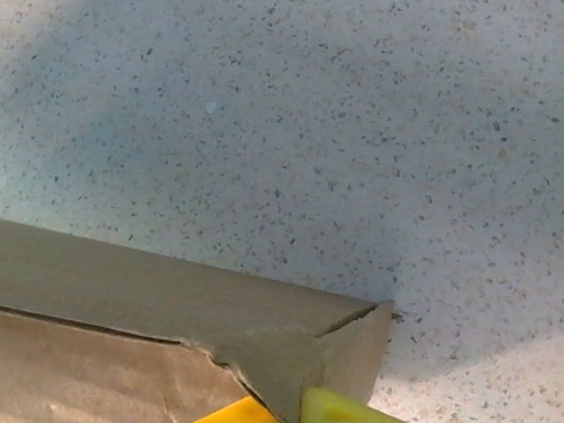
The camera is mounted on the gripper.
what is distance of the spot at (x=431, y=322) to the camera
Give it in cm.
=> Around 25.6cm.
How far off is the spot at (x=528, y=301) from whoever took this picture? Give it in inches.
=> Around 9.6in.
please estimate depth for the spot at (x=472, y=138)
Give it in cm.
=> Around 26.9cm.
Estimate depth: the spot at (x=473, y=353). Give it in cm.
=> Around 24.7cm.
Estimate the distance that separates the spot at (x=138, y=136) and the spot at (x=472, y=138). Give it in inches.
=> Around 8.0in.
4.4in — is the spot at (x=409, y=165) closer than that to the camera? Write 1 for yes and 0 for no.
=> 0
